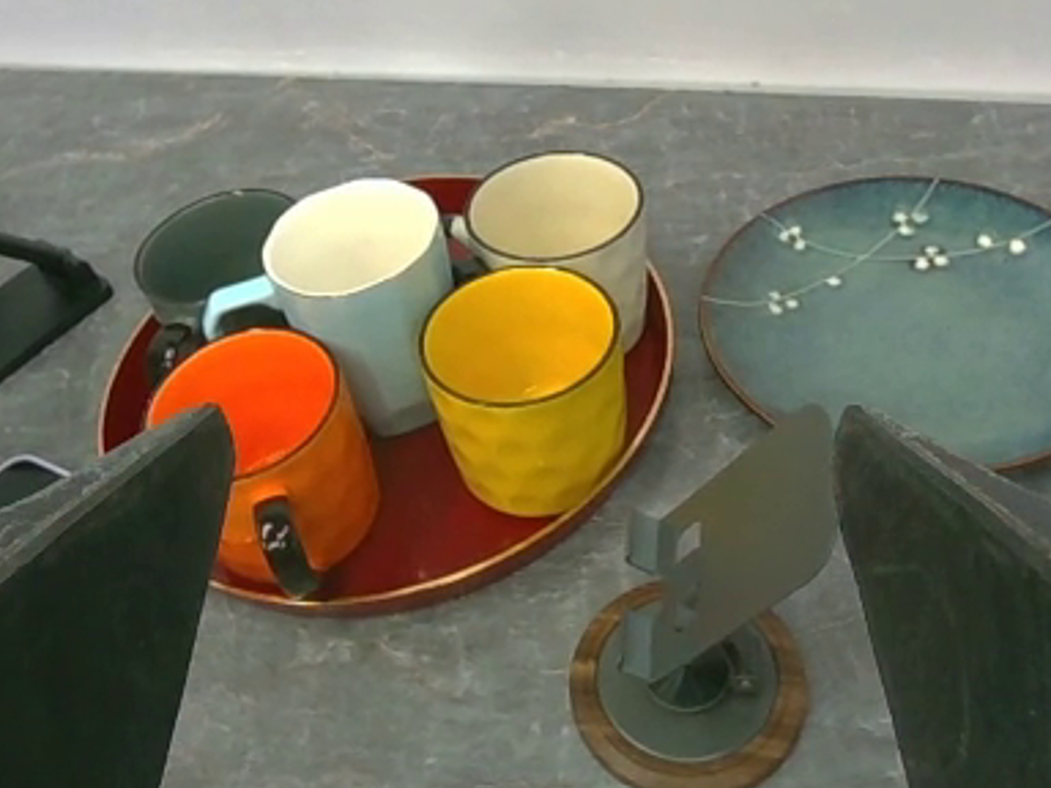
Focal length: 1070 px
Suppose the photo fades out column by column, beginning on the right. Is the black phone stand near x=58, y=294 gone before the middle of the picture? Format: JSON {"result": "no"}
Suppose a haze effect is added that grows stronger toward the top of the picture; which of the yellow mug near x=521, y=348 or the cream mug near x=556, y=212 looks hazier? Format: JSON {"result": "the cream mug"}
